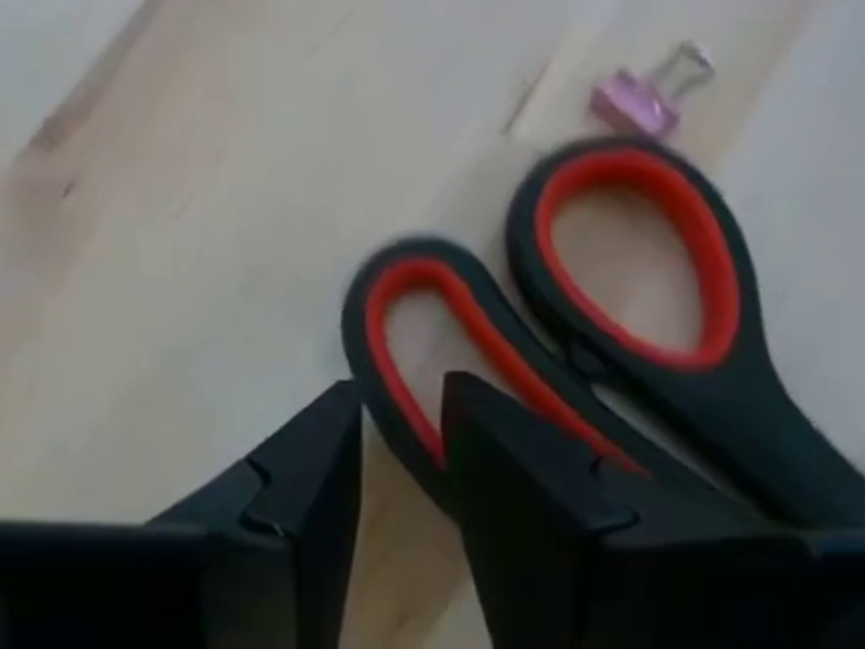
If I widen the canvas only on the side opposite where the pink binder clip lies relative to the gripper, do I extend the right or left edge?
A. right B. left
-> B. left
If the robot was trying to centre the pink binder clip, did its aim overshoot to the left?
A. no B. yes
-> B. yes
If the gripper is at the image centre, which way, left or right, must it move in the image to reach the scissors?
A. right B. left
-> A. right
